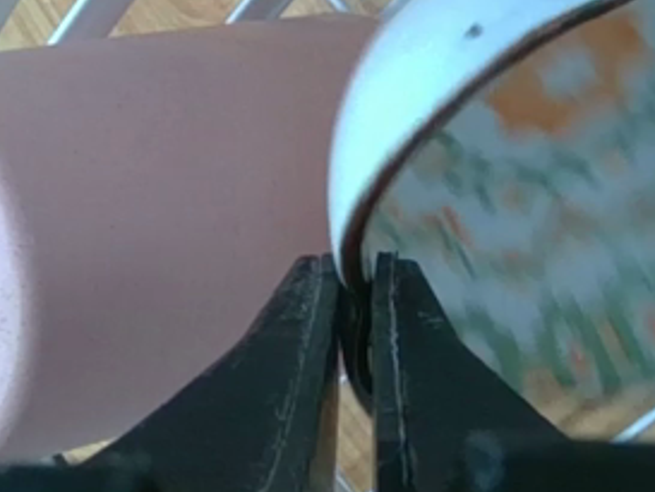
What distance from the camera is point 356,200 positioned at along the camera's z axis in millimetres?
127

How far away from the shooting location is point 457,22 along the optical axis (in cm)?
12.4

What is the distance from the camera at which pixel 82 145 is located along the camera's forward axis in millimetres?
146

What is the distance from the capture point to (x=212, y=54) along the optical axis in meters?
0.185

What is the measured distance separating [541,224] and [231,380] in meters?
0.088

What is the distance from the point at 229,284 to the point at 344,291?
0.040 meters

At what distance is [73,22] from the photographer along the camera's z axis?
0.208 metres

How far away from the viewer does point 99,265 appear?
0.142m

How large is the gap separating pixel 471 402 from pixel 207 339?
78mm

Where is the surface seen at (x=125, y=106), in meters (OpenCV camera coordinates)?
(-0.031, -0.021, 0.158)

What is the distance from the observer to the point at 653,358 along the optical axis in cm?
17.7

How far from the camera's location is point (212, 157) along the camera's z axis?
0.538ft

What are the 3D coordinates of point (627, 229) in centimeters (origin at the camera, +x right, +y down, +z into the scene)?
(5.1, -0.3, 17.5)

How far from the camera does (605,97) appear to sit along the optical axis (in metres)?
0.163

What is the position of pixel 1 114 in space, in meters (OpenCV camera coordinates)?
(-0.044, -0.018, 0.141)

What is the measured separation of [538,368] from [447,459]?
0.319 feet
